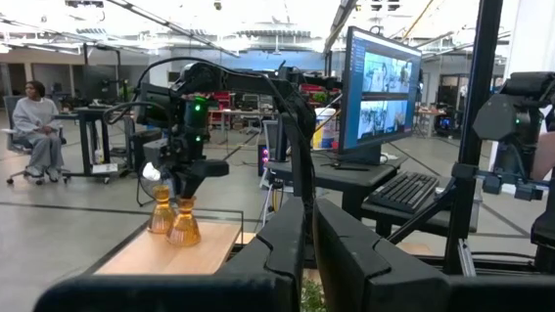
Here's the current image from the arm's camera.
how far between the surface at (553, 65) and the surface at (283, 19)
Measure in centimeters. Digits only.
284.3
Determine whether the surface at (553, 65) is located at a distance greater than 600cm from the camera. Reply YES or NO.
NO.
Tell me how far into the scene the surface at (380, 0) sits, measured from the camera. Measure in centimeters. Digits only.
381.6
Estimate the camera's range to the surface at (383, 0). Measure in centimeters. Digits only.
382.0
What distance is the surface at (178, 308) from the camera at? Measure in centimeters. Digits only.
3.7
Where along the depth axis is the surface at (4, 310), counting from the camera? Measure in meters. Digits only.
1.587
